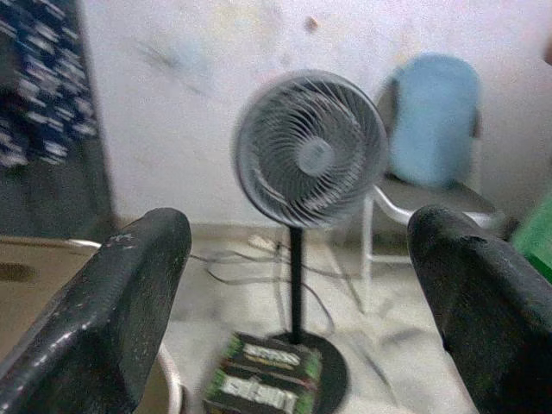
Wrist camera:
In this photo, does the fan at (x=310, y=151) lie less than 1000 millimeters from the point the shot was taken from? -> yes
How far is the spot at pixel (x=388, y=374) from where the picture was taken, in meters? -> 0.963
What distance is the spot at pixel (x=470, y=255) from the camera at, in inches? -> 2.9
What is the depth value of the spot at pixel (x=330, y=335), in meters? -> 1.068
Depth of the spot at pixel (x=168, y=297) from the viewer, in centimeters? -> 8.7
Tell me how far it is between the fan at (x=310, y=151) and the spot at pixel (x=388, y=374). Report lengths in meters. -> 0.717
